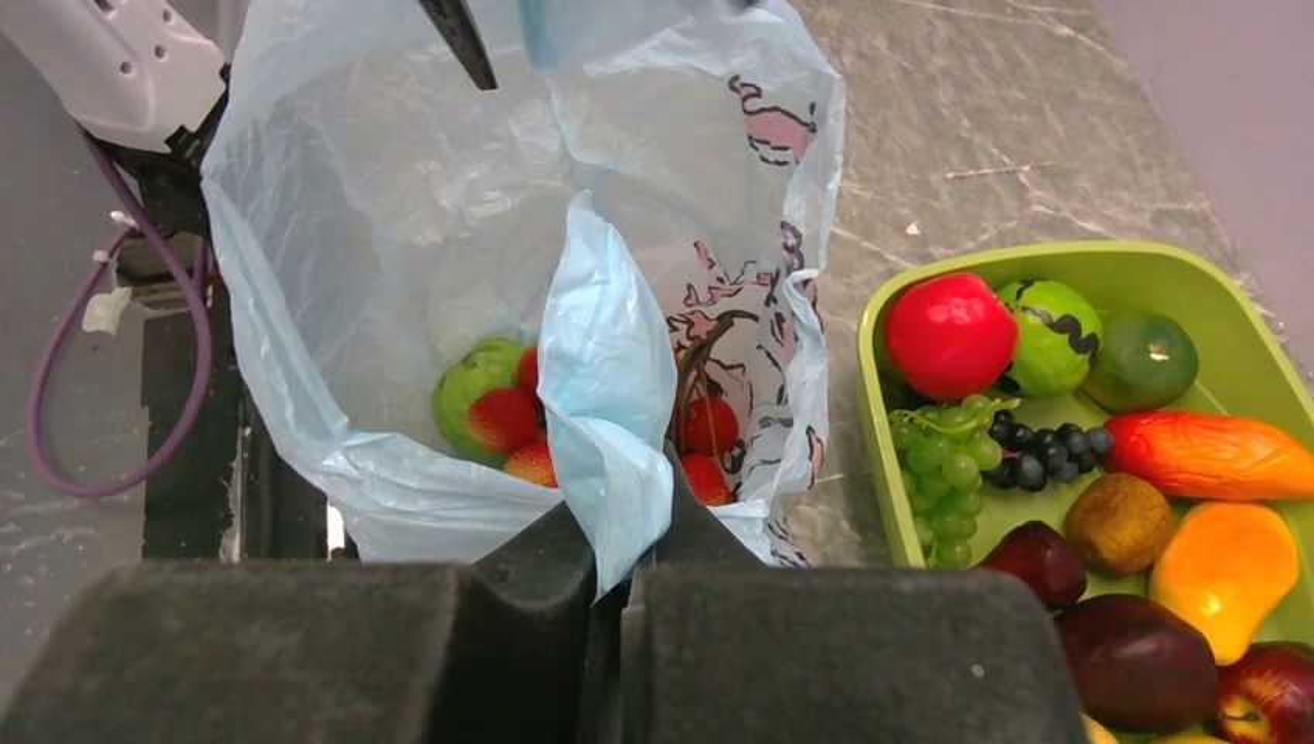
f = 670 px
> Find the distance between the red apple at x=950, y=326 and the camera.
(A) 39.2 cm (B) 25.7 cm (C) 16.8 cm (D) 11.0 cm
A
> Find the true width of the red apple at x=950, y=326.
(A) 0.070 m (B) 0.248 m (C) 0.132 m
A
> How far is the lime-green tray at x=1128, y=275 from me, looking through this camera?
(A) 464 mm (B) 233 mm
A
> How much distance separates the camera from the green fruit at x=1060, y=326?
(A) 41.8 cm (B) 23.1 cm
A
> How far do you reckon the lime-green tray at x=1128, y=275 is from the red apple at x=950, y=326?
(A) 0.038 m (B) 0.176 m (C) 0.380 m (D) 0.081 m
B
